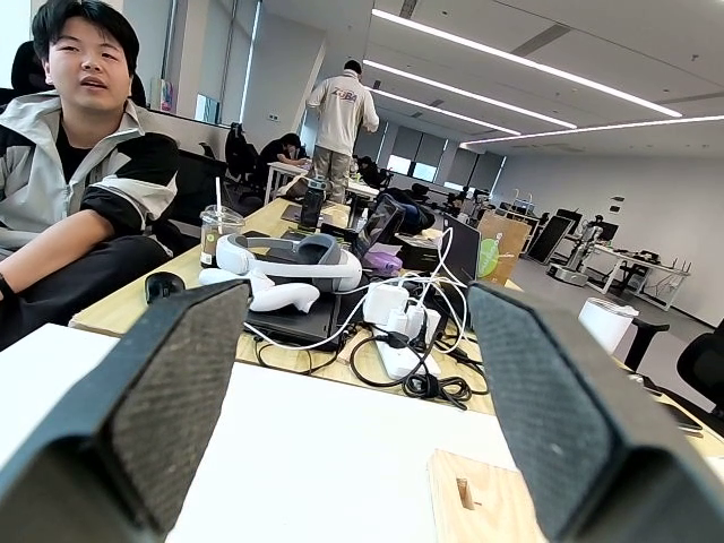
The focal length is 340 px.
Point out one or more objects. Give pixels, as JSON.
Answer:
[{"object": "seat board", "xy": [488, 509]}]

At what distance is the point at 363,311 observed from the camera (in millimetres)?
678

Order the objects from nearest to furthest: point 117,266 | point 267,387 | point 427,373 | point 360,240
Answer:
point 267,387 → point 427,373 → point 117,266 → point 360,240

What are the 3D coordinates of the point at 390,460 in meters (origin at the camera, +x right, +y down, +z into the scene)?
(0.033, 0.202, 0.388)

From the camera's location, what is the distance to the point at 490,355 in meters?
0.084

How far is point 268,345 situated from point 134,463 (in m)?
0.507

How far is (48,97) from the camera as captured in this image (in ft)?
2.560

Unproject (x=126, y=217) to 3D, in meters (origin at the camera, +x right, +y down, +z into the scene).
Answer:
(-0.533, -0.146, 0.781)

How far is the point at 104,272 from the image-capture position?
0.685 m

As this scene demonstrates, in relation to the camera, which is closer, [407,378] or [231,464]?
[231,464]

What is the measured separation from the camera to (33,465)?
0.137 ft

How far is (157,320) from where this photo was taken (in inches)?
2.58

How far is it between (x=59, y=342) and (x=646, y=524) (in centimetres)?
55.9

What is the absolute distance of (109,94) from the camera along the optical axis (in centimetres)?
77.3

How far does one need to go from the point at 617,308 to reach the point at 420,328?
422 millimetres

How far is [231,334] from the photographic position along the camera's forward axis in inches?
3.42

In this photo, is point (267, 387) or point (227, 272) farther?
point (227, 272)

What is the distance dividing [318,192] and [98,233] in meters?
0.726
